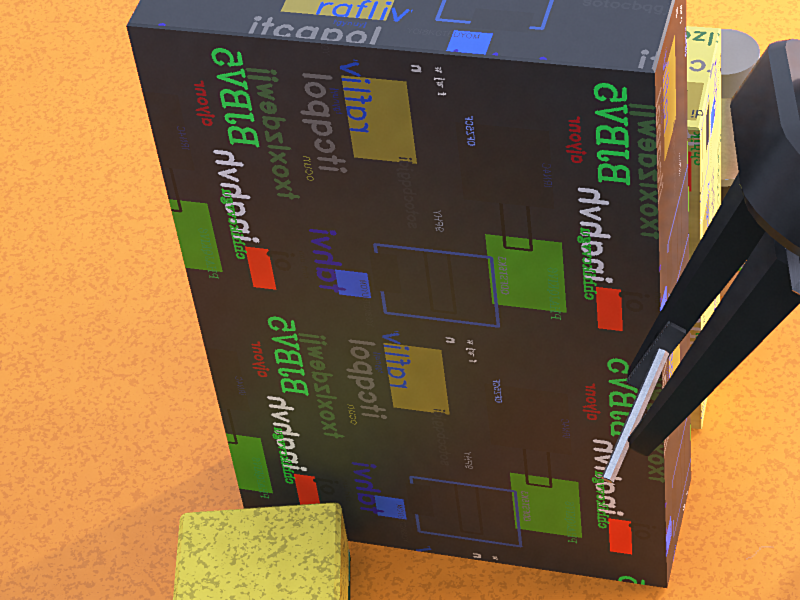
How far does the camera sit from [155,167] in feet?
3.56

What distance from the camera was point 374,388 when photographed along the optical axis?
83.1cm

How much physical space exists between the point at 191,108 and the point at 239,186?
0.04m

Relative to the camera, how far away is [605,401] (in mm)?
802

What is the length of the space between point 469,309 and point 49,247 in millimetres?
331

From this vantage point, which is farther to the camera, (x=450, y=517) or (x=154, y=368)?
(x=154, y=368)

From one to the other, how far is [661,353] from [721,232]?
1.85 inches

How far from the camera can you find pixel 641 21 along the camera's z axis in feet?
2.30

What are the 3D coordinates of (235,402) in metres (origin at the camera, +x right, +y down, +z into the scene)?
(-0.065, 0.040, 0.860)

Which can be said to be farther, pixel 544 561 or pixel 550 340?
pixel 544 561

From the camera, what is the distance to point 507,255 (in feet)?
2.49

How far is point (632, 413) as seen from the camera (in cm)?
73.0

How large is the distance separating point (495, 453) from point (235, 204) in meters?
0.15

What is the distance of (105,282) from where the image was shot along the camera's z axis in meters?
1.03

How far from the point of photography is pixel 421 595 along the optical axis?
88.6 cm

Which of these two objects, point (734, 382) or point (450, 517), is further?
point (734, 382)

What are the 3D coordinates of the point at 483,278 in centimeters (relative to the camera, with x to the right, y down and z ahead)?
(2.9, -0.8, 77.1)
